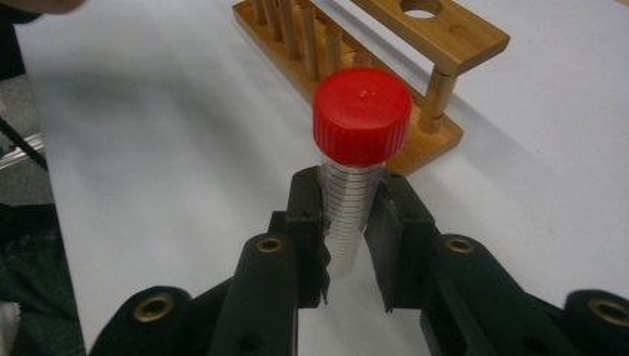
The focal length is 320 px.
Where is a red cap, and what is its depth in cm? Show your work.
Location: (361, 101)
Edges: (362, 67), (362, 165)
Apparent span = 165 - 67 = 98 px
Real span ≈ 1.9 cm
Distance from the camera = focal length · real span / apparent span = 320 · 1.9 / 98 = 6.2 cm
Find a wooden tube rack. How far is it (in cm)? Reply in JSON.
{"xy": [310, 48], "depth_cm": 22.9}
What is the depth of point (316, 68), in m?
0.244
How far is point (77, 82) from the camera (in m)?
0.291
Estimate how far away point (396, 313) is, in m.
0.171
